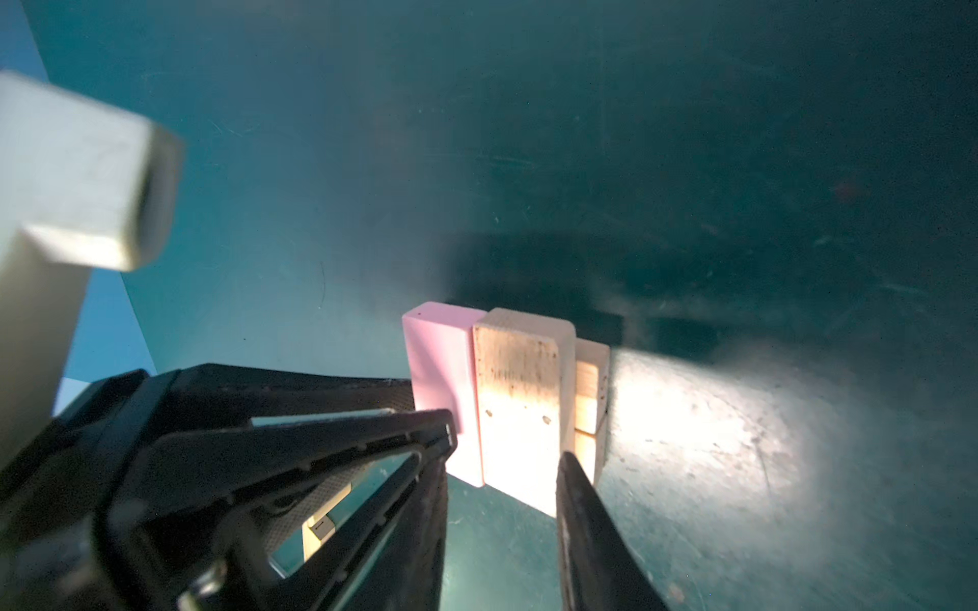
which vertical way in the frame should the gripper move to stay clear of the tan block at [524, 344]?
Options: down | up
down

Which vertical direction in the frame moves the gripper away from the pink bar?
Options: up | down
down

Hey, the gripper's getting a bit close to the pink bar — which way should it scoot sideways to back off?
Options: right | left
right

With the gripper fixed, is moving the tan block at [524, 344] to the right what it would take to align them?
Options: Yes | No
No

